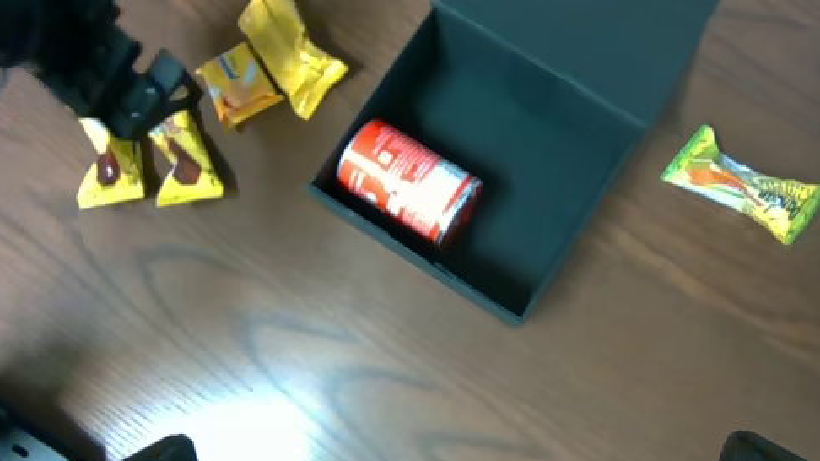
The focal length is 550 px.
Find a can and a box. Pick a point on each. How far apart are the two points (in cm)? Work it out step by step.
Can: at (397, 174), depth ≈ 42.9 cm
Box: at (532, 76), depth ≈ 44.6 cm
Gap in the image plane ≈ 13.7 cm
Depth gap = 44.6 - 42.9 = 1.7 cm
Total distance = √(gap in the image plane² + depth gap²) = √(13.7² + 1.7²) = 13.8 cm
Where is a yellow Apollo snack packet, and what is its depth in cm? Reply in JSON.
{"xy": [307, 71], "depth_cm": 48.3}
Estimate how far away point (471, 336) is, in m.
0.483
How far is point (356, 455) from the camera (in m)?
0.470
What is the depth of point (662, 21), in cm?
50.0
